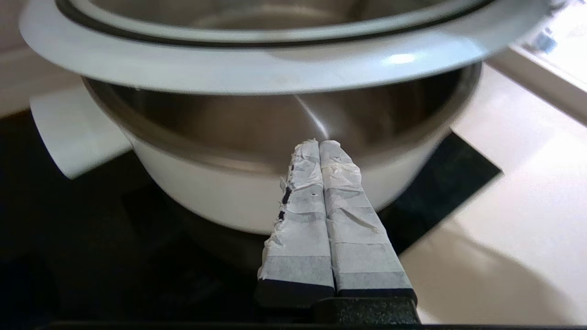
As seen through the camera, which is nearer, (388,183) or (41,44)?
(41,44)

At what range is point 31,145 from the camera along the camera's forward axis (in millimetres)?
302

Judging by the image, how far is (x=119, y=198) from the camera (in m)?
0.271

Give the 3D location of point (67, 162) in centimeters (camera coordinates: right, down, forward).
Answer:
(-15.2, -0.5, 19.7)

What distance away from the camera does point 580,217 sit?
27.5 centimetres

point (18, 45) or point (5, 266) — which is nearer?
point (5, 266)

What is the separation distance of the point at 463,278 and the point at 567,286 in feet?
0.271

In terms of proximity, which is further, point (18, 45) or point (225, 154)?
point (18, 45)

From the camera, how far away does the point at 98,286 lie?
0.228 m

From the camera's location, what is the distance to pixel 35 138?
0.307 metres

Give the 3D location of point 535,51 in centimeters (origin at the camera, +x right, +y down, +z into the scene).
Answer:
(31.8, -15.6, 38.8)

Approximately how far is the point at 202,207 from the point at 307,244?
0.168m

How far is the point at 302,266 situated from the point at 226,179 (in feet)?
0.386

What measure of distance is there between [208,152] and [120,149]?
0.091 meters

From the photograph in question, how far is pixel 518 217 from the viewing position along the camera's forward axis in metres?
0.277

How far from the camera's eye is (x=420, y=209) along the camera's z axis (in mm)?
279

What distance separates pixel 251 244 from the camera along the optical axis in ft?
0.833

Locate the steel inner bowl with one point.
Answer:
(220, 124)
